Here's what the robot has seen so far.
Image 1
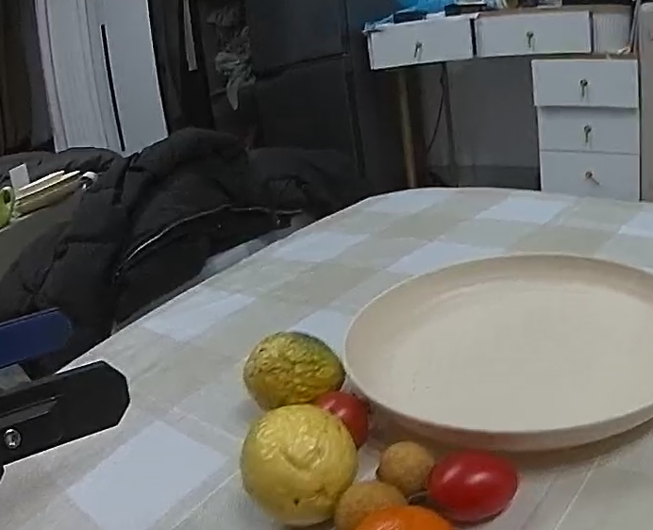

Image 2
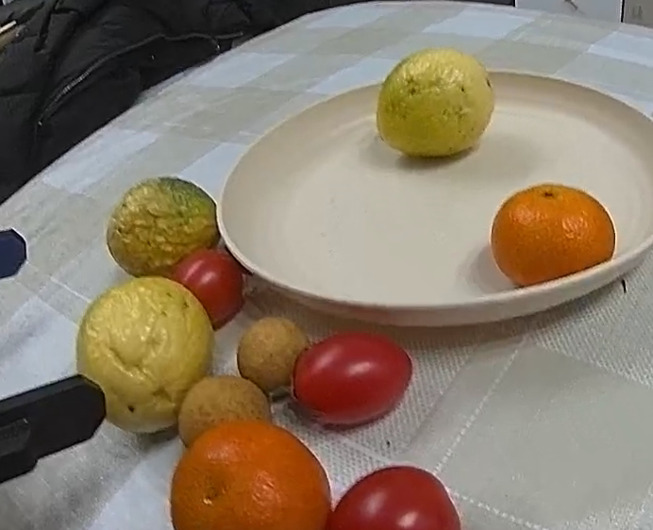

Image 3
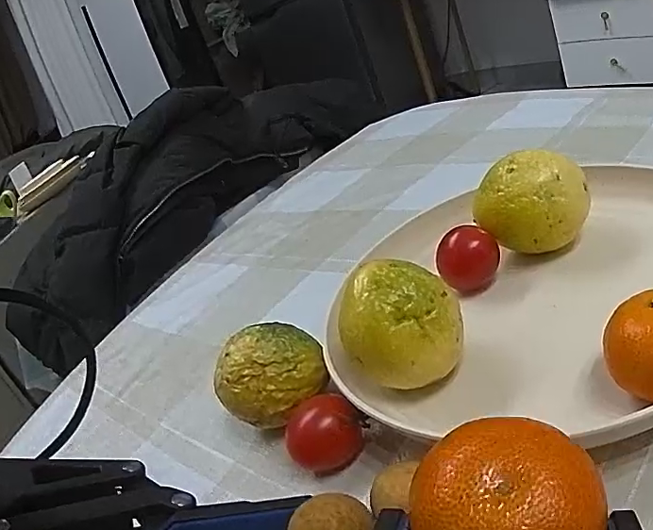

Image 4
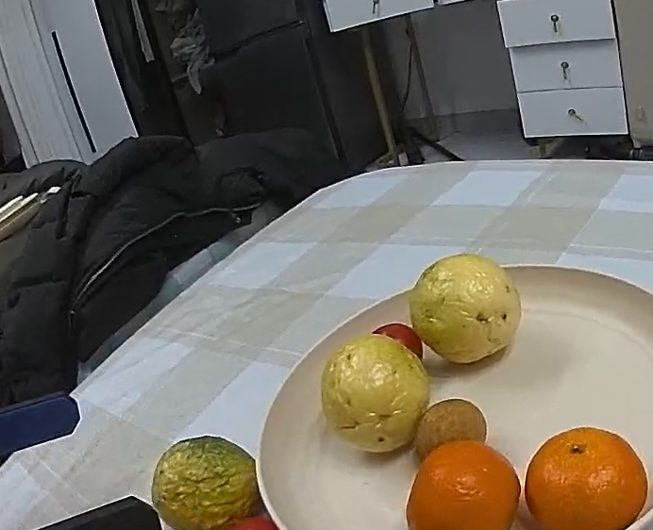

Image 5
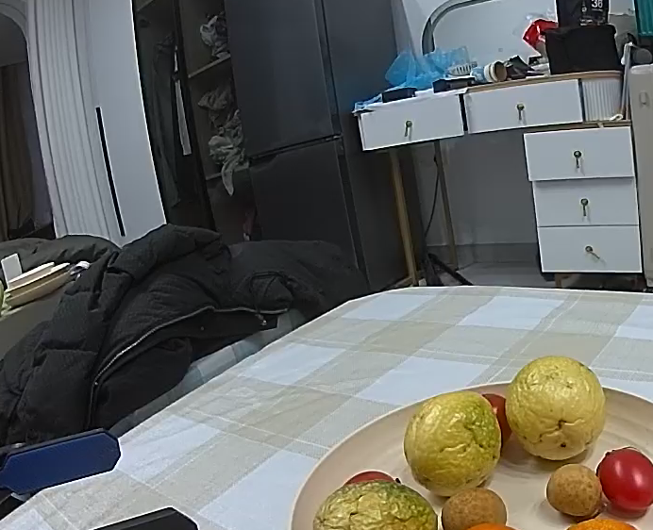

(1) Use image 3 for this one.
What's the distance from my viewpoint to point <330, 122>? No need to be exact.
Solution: 108 cm
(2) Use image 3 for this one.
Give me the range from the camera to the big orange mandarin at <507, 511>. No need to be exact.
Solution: 10 cm
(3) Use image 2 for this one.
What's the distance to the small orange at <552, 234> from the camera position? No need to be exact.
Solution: 19 cm
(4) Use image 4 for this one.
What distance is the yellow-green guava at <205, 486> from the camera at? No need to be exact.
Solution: 24 cm
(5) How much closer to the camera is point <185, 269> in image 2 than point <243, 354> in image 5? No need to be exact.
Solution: 72 cm
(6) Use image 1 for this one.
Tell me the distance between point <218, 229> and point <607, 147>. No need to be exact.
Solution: 209 cm
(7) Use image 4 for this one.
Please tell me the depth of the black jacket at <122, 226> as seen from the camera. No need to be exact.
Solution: 85 cm
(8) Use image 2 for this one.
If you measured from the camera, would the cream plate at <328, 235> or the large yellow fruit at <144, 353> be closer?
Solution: The large yellow fruit
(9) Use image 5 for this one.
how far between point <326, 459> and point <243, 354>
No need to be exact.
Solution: 67 cm
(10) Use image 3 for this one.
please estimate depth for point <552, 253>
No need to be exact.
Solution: 29 cm
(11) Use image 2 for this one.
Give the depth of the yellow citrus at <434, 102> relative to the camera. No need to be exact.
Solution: 28 cm
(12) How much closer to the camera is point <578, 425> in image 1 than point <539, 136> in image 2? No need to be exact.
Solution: 8 cm
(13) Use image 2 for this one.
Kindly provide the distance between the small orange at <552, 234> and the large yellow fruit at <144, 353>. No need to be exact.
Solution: 14 cm
